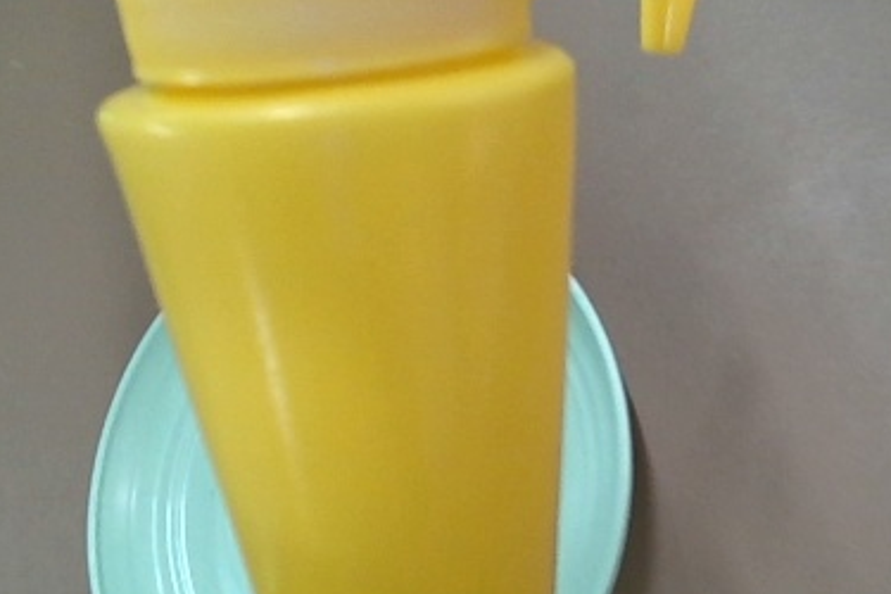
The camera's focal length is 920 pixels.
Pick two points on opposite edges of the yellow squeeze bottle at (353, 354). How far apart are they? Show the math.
Real span: about 3.5 cm
Edge pixels: (179, 354), (561, 354)
Apparent span = 561 - 179 = 382 px
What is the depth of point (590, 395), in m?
0.275
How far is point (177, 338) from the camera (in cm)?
8.1
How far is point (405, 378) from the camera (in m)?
0.079
